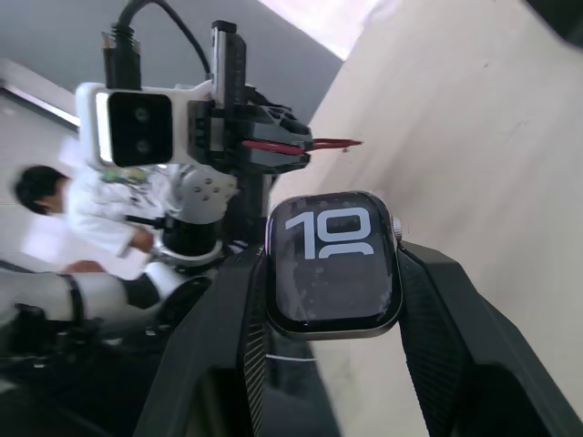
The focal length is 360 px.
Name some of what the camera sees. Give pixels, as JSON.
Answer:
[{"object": "person", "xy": [55, 200]}]

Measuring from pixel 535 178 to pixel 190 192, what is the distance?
9.14 inches

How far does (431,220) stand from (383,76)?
27.8 centimetres

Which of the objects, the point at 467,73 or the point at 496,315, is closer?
the point at 496,315

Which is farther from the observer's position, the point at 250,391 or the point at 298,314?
the point at 298,314

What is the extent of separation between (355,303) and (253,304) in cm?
2.5

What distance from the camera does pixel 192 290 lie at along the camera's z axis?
1.079 ft

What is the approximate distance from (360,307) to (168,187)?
235 millimetres

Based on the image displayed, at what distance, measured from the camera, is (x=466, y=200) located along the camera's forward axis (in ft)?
0.772

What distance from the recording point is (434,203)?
0.261 m

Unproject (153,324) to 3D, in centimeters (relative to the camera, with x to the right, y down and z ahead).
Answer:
(-11.9, 9.4, 30.7)

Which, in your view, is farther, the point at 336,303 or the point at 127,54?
the point at 127,54

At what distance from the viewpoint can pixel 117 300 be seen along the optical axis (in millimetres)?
301

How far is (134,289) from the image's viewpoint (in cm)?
32.0

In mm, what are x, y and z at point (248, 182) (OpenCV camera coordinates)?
(-26, -19, 216)

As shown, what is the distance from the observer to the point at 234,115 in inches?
7.91

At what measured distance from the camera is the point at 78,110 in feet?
0.602

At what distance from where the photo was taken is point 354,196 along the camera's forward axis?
0.100 m
